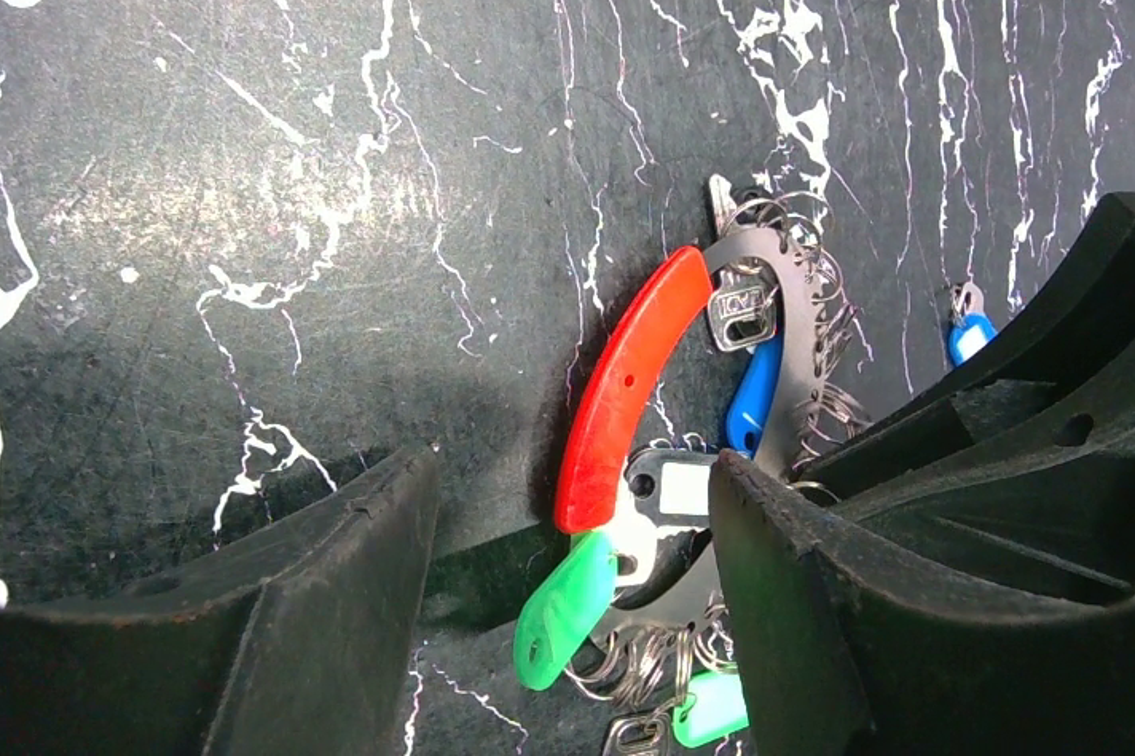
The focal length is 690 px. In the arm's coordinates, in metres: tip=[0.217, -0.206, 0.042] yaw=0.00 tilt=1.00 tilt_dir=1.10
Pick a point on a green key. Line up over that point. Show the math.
Green key: pixel (566, 605)
Going straight down, the gripper lands at: (505, 448)
Offset right in the picture ≈ 0.005 m
Offset up in the picture ≈ -0.035 m
Picture right, in the arm's axes = (cos(yaw), sin(yaw)) = (cos(0.00), sin(0.00)) = (1.000, 0.000)
Picture up, in the arm's axes = (-sin(yaw), cos(yaw)) = (0.000, 1.000)
Move = offset right × picture right + offset up × picture up = 0.005 × (1.000, 0.000) + (-0.035) × (0.000, 1.000) = (0.005, -0.035) m
Target = tip + move = (0.217, -0.206) + (0.005, -0.035) = (0.222, -0.241) m
Distance to move = √(0.005² + (-0.035)²) = 0.035 m
Lined up to begin with (within 0.02 m)? 0.035 ≥ 0.02, so no
